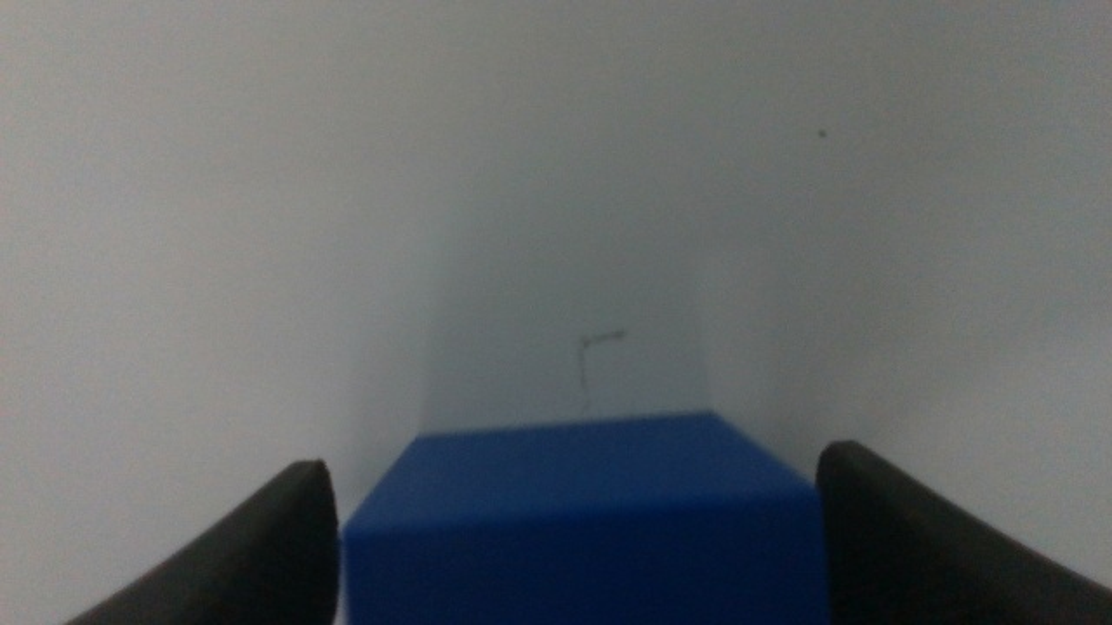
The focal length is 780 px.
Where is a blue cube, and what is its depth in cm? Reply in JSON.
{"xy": [582, 519], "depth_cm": 10.3}
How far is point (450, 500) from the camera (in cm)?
11.0
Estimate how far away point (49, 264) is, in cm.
14.5
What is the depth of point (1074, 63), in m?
0.146
